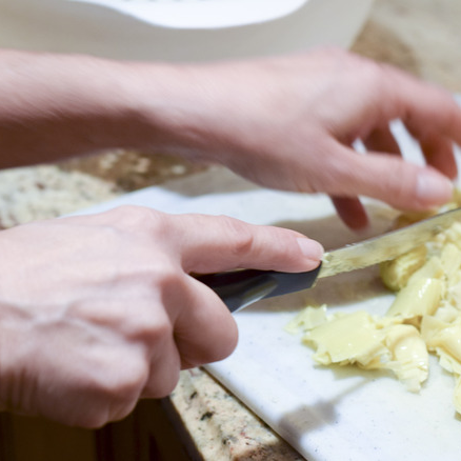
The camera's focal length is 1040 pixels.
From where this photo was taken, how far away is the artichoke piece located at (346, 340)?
18.5 in
